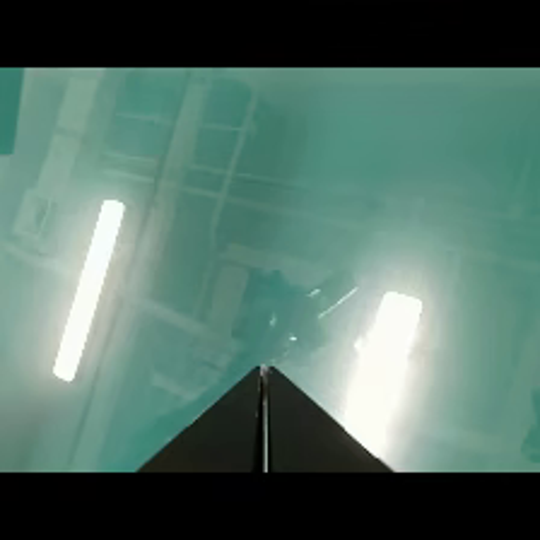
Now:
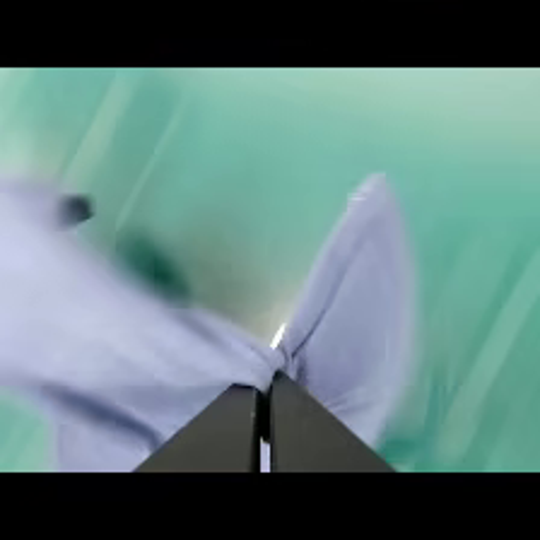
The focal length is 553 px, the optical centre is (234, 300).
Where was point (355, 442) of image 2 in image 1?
on the gripper
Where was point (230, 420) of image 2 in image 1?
on the gripper
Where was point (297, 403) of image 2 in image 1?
on the gripper
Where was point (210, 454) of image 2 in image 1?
on the gripper
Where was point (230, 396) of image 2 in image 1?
on the gripper
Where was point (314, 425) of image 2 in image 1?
on the gripper
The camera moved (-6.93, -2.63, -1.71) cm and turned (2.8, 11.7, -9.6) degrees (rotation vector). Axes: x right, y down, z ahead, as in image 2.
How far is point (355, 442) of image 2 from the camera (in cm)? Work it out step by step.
Match in image 1: it moves with the camera, so can't triangulate
Depth ~ 11.7 cm
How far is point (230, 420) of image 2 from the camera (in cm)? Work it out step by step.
Match in image 1: it moves with the camera, so can't triangulate
Depth ~ 12.7 cm
